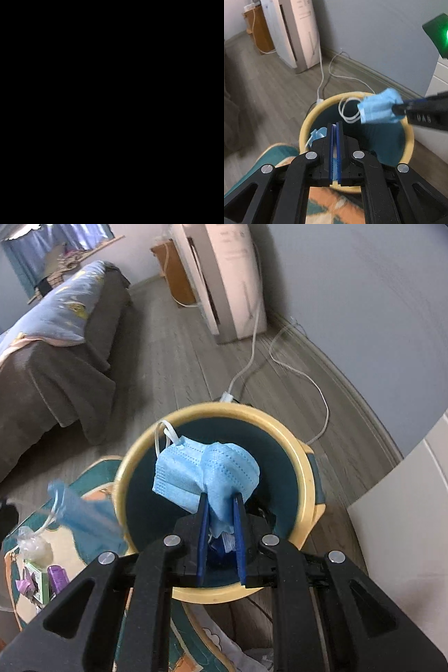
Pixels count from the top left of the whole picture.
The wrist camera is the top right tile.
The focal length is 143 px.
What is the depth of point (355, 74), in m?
0.864
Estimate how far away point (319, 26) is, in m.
0.933
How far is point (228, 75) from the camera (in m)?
1.135
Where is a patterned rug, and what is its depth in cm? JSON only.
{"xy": [330, 205], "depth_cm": 21.2}
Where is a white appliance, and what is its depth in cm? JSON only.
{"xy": [298, 27], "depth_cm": 78.1}
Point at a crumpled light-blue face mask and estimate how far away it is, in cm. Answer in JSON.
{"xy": [378, 110], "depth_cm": 21.6}
